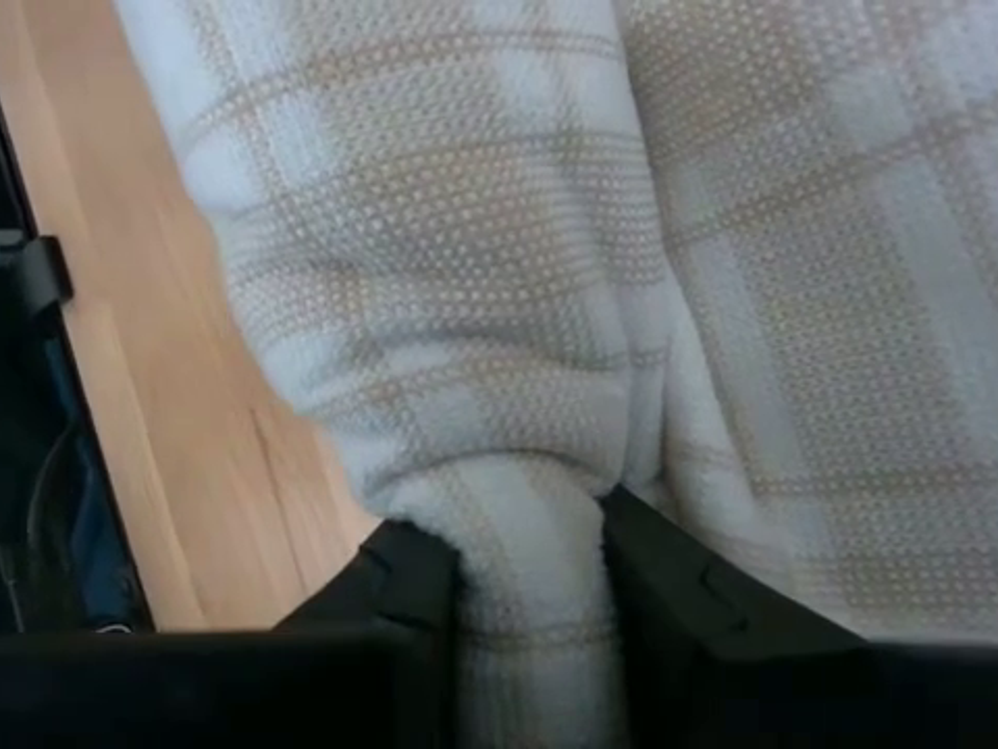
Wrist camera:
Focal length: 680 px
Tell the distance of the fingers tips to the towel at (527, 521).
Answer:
approx. 1.2in
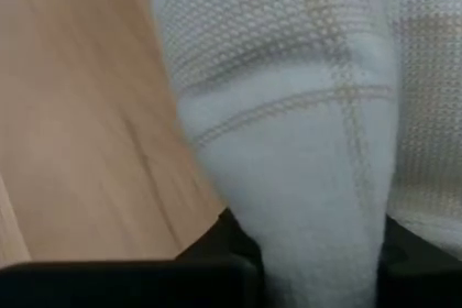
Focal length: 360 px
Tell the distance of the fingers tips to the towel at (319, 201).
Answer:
approx. 1.7in
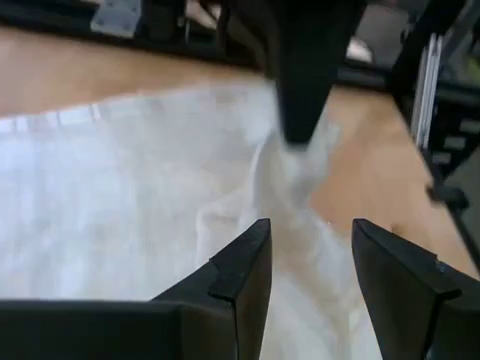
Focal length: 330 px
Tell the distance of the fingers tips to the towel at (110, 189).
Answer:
approx. 9.5in
